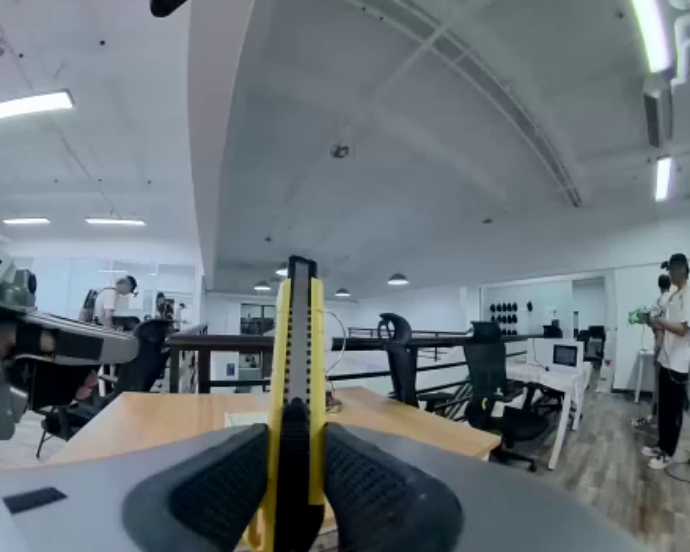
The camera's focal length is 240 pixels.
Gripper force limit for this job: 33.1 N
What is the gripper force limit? The gripper force limit is 33.1 N.
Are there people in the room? Yes, there are people standing in the background.
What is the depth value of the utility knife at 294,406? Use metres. Approx. 0.10 meters
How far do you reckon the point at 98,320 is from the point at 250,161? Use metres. Approx. 2.86 meters
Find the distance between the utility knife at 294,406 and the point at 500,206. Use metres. Approx. 5.50 meters
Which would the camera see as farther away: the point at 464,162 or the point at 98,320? The point at 464,162
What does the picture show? A gripper holds a yellow and black utility knife upright above a wooden table in a bright room with office chairs and people in the background.
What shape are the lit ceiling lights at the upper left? Long, thin rectangles
